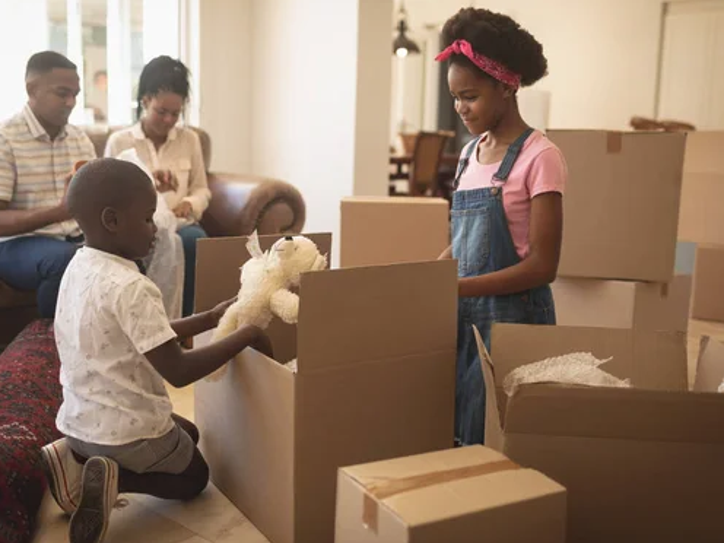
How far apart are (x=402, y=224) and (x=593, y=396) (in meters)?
1.07

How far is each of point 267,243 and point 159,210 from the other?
1.11m

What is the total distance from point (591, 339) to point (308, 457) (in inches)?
23.4

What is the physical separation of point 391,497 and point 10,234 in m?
1.92

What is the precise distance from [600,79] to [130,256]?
22.8 ft

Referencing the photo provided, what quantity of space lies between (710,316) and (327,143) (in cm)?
207

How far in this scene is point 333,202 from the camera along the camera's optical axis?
4207mm

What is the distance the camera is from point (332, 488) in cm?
149

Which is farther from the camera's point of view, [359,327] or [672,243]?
[672,243]

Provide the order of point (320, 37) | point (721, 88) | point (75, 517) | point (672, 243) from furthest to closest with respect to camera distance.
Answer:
point (721, 88)
point (320, 37)
point (672, 243)
point (75, 517)

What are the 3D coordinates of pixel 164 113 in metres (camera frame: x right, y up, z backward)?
(-0.73, 0.58, -2.94)

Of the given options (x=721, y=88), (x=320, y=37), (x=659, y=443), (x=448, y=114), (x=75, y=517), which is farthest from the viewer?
(x=448, y=114)

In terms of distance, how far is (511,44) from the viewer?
66.6 inches

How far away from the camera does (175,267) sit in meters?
2.79

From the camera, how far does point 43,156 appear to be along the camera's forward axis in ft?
8.66

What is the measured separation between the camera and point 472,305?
1765mm

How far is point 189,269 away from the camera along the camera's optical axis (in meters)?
3.02

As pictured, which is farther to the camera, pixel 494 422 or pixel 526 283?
pixel 526 283

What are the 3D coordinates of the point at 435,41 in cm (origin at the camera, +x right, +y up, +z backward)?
(81, 254, -883)

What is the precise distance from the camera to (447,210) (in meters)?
2.25

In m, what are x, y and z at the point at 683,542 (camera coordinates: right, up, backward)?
(0.52, -0.44, -1.31)

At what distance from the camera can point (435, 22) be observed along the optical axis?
8798 mm
